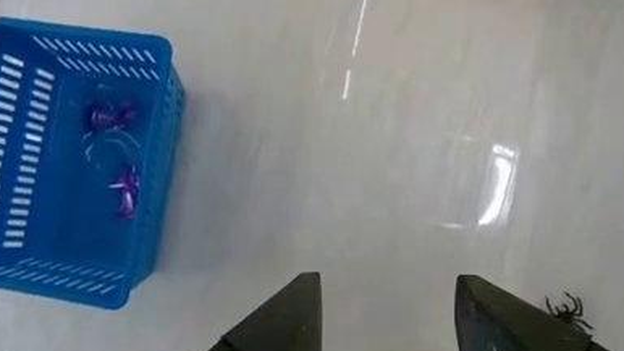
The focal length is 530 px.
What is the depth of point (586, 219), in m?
0.317
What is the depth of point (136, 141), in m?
0.343
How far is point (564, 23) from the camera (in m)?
0.325
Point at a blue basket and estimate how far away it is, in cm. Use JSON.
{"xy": [49, 240], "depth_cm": 34.3}
